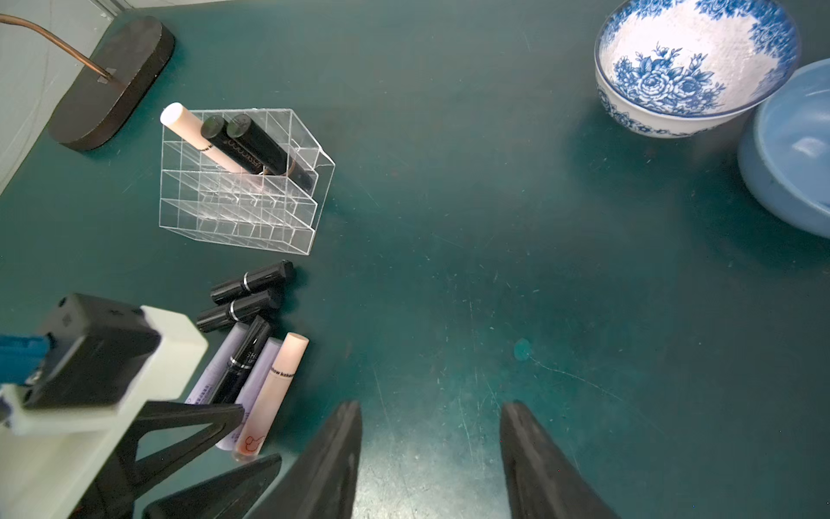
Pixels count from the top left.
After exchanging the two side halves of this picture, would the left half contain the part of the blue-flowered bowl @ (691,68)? yes
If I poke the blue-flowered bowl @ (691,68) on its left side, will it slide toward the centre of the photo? no
